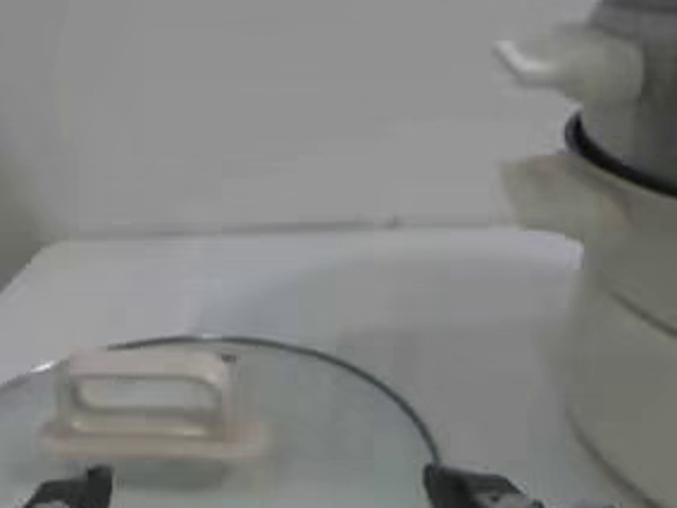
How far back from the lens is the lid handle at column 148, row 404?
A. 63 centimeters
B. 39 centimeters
B

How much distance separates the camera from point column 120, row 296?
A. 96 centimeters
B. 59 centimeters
B

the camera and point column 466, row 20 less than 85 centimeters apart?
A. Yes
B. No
A

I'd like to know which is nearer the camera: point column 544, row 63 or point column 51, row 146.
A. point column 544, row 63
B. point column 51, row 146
A

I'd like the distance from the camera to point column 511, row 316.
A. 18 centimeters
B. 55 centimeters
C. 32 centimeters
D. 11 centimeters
B

